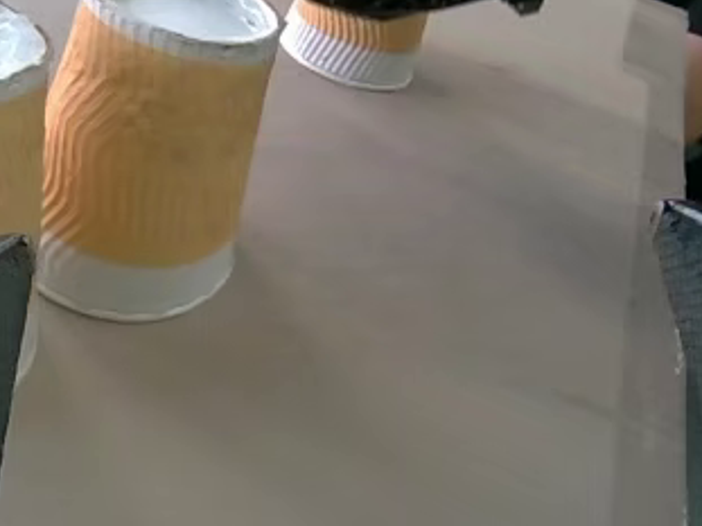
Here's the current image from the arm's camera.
Which is the more faraway one, the spot at pixel column 163, row 202 or the spot at pixel column 642, row 181? Answer in a sentence.
Answer: Of the two, the spot at pixel column 163, row 202 and the spot at pixel column 642, row 181, the farther is the spot at pixel column 642, row 181.
How far from the camera would you say the spot at pixel column 538, row 274 is? A rough figure will do. Answer in a sentence.
Answer: Looking through the camera, the spot at pixel column 538, row 274 is about 344 mm away.
depth check: the spot at pixel column 384, row 229 vs the spot at pixel column 163, row 145, which is farther
Answer in a sentence.
Answer: Between the spot at pixel column 384, row 229 and the spot at pixel column 163, row 145, the greater distance from the camera belongs to the spot at pixel column 384, row 229.
Camera-to-spot at pixel column 373, row 10 range? A rough figure will do. Answer in a sentence.
Answer: From the viewpoint of this photo, the spot at pixel column 373, row 10 is 307 mm away.
What's the camera's distance to the spot at pixel column 116, row 89? A rough figure will do. Answer in a sentence.
Answer: The spot at pixel column 116, row 89 has a depth from the camera of 224 mm.
What's the length of the vector from the spot at pixel column 163, row 202 to the spot at pixel column 373, row 10? A rough figure will do. Answer in a sentence.
Answer: The actual distance between the spot at pixel column 163, row 202 and the spot at pixel column 373, row 10 is close to 113 mm.
How far is the spot at pixel column 116, row 89 to the spot at pixel column 642, row 181? A rough figure will do. Answer in a sentence.
Answer: The 3D distance between the spot at pixel column 116, row 89 and the spot at pixel column 642, row 181 comes to 294 mm.
